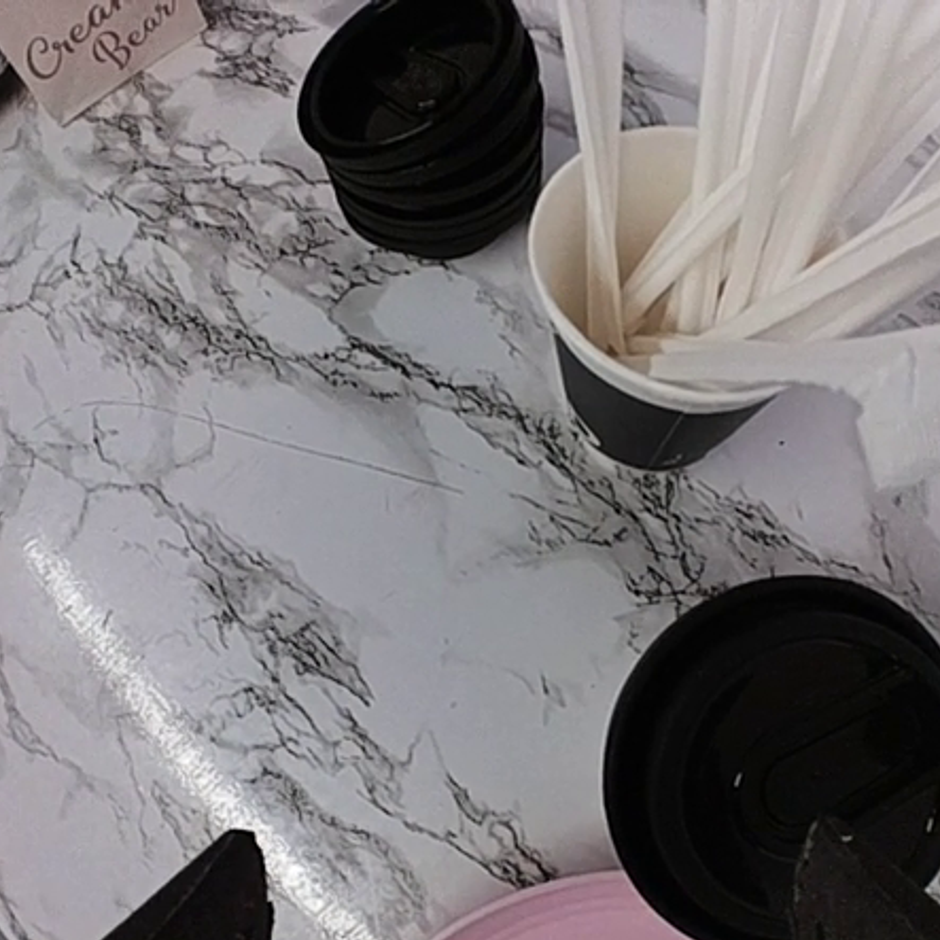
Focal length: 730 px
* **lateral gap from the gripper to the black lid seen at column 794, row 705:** right: 55 mm
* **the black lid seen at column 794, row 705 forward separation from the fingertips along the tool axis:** 47 mm
